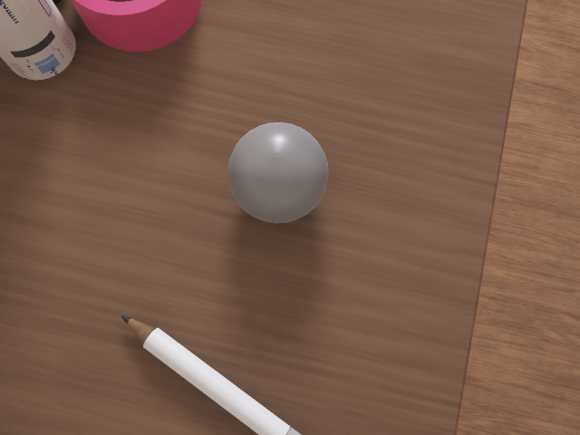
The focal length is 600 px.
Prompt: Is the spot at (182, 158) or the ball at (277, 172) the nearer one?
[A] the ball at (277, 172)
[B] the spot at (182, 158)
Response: [A]

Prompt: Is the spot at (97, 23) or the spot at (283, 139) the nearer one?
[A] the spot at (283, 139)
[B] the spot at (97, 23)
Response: [A]

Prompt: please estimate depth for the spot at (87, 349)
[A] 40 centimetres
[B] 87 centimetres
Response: [A]

